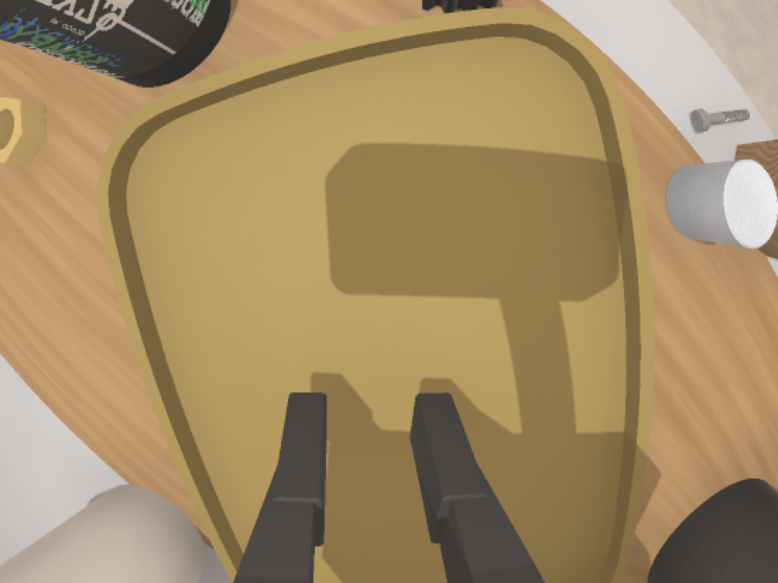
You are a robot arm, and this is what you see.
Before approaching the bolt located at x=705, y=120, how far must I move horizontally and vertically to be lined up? Right by 10.7 cm, up by 9.3 cm
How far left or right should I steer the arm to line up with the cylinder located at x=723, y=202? Right by 9.1 cm
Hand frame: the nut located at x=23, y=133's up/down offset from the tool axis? Up by 8.8 cm
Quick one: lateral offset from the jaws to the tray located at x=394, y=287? Right by 0.8 cm
